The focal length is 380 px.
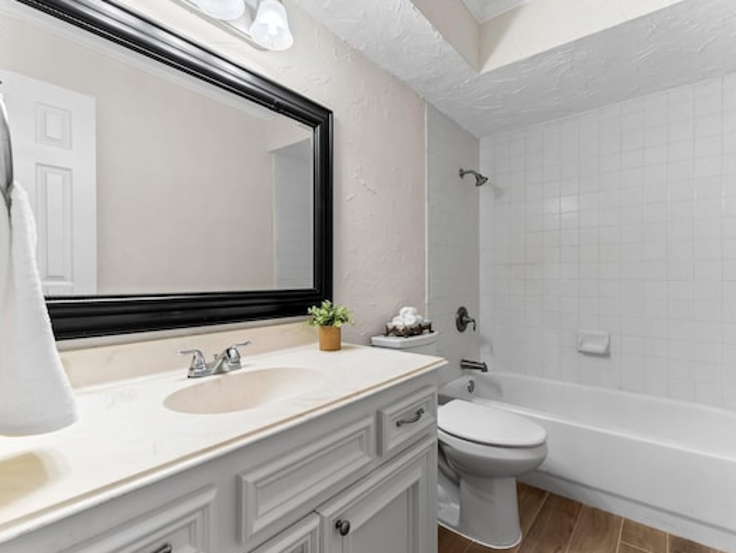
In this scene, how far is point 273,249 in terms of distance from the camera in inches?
53.3

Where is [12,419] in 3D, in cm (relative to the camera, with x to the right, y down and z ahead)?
(-45, 18, 48)

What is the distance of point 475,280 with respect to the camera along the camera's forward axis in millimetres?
2739

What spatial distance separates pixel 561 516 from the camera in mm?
1722

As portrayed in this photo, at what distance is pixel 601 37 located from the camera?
160 centimetres

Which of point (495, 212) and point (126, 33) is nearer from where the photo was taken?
point (126, 33)

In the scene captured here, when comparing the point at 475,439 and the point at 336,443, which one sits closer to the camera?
the point at 336,443

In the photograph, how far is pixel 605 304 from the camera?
233cm

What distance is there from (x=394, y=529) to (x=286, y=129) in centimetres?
133

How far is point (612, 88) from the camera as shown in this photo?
2065 millimetres

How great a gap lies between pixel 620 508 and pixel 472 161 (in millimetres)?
2164

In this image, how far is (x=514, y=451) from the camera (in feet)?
4.86

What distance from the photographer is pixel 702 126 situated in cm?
203

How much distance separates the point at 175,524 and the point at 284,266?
0.91 metres

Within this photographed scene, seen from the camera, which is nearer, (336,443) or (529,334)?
(336,443)

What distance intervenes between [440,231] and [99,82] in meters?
1.77

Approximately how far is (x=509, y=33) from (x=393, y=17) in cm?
69

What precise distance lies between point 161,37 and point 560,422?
7.27 ft

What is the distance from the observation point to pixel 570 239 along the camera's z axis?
246cm

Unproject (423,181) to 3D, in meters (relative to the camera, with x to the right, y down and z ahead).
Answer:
(0.31, -0.54, 2.15)

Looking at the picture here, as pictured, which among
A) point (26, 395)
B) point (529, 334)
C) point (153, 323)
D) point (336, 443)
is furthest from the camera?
point (529, 334)

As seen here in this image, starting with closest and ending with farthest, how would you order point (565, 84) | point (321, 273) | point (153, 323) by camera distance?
point (153, 323)
point (321, 273)
point (565, 84)

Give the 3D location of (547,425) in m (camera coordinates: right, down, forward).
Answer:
(0.90, 0.74, 1.89)
